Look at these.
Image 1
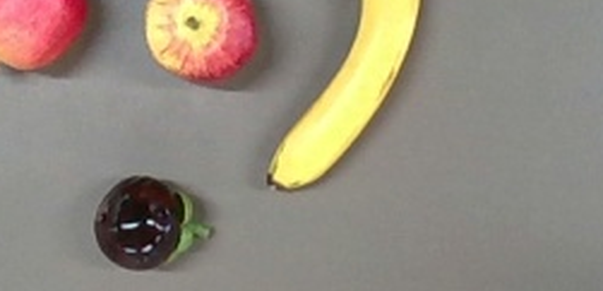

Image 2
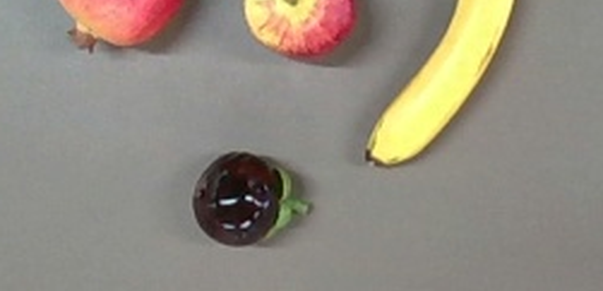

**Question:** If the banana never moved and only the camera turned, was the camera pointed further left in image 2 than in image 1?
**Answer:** Yes

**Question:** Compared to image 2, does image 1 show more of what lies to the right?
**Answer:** Yes

